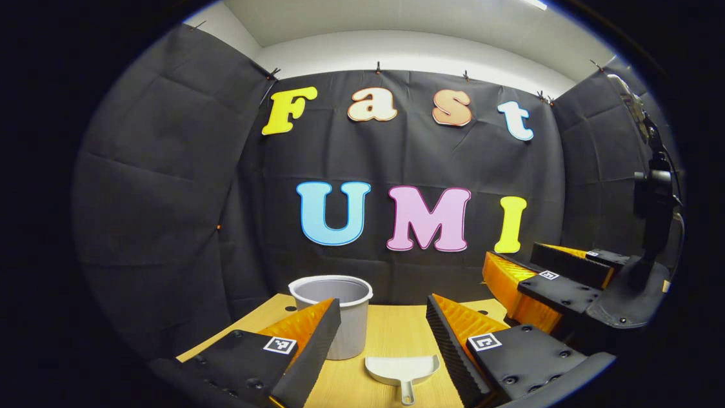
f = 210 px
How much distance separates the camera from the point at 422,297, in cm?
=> Estimated at 59.4 centimetres.
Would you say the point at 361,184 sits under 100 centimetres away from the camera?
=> yep
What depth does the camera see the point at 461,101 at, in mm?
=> The point at 461,101 sits about 605 millimetres away.
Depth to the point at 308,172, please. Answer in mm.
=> I'd estimate 671 millimetres.
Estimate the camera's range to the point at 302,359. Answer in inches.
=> It's 2.2 inches away.
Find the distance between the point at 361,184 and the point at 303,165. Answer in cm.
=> approx 22.0 centimetres
